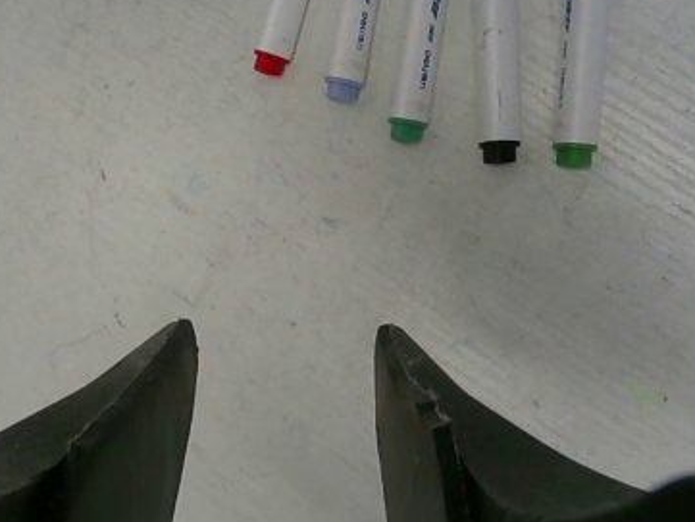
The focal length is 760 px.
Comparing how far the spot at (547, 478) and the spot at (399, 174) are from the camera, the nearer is the spot at (547, 478).
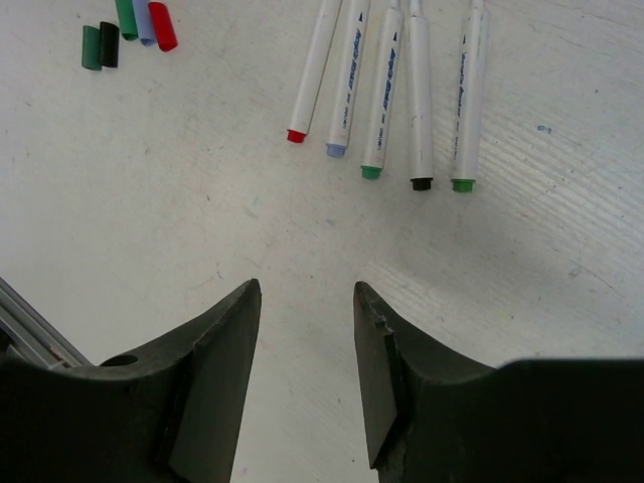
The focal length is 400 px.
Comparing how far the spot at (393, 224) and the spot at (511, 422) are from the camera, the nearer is the spot at (511, 422).
